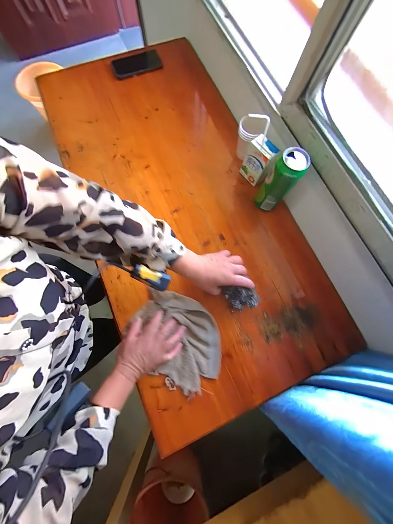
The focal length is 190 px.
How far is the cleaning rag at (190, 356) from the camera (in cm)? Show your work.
Endpoints: (171, 290), (171, 390)
Physical span: about 23.6 cm
Span in the image = 390 - 290 = 100 px
Distance from the camera = focal length * physical span / span in the image = 190 * 23.6 / 100 = 44.8 cm
